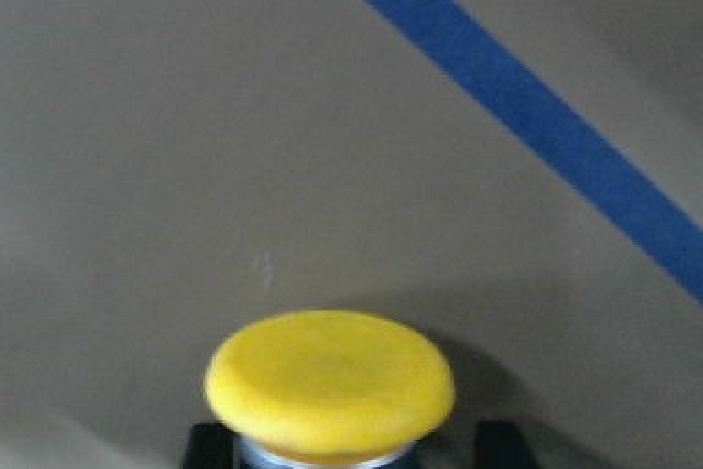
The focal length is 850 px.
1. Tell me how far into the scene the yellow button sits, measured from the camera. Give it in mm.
Looks like 129 mm.
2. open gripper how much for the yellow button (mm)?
My estimate is 39 mm.
